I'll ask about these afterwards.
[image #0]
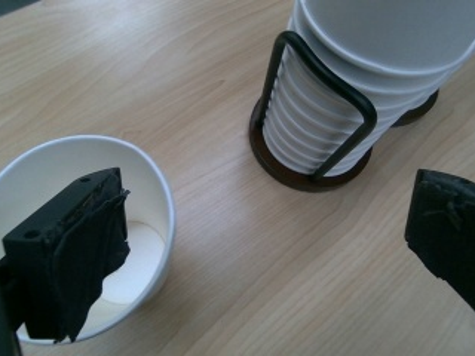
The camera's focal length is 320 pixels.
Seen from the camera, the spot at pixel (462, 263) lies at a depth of 7 centimeters.
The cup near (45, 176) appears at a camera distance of 17 centimeters.
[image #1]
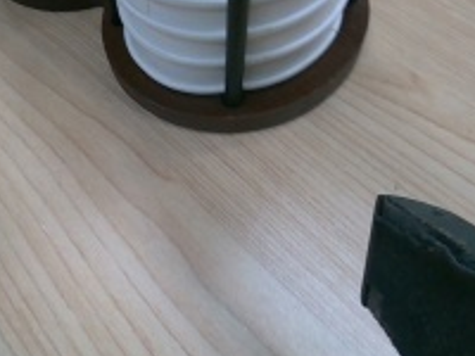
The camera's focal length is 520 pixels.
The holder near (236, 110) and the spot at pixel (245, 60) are 2 centimeters apart.
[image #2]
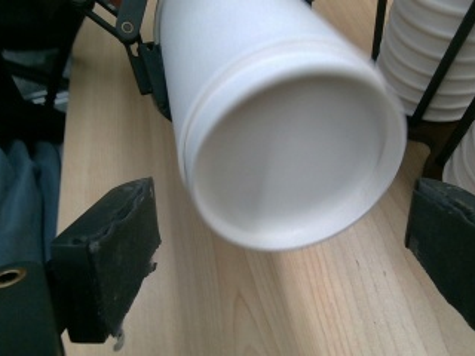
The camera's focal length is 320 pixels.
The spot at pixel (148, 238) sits 9 centimeters from the camera.
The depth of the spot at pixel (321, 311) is 19 centimeters.
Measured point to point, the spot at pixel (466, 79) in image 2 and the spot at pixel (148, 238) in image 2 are 22 centimeters apart.
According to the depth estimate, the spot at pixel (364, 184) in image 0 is 27 centimeters from the camera.
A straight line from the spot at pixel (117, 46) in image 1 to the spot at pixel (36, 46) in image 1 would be 5 centimeters long.
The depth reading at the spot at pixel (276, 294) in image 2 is 20 centimeters.
